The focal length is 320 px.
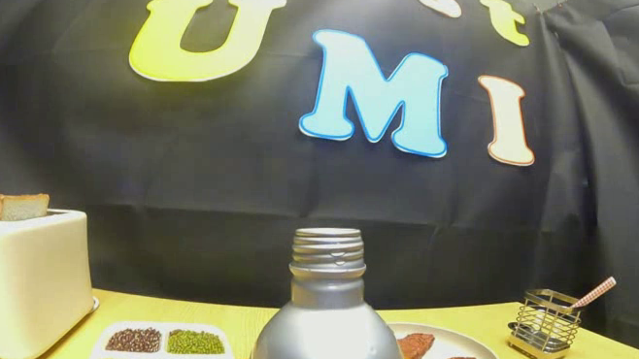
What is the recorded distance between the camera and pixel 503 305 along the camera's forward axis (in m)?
0.550

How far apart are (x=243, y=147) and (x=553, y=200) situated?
0.845m

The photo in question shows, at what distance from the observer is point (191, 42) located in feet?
1.858

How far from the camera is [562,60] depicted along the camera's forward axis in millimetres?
876

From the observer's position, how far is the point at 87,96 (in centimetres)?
49.9

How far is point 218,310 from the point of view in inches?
17.67

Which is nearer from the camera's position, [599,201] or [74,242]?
[74,242]

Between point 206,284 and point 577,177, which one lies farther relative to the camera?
point 577,177

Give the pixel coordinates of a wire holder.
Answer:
(546, 324)

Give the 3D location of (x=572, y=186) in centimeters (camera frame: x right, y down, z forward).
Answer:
(77.3, -2.4, 75.9)

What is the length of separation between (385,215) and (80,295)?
1.778ft

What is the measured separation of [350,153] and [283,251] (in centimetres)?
24.4

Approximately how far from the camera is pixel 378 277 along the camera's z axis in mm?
582

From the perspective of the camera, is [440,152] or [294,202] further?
[440,152]

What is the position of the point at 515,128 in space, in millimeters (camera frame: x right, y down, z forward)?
(528, -189, 753)

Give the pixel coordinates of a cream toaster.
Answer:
(17, 281)

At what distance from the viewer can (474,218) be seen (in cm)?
66.2

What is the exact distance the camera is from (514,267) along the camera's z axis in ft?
2.233

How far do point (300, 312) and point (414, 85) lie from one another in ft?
2.236

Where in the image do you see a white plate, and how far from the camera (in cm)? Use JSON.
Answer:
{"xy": [474, 349], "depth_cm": 32.0}
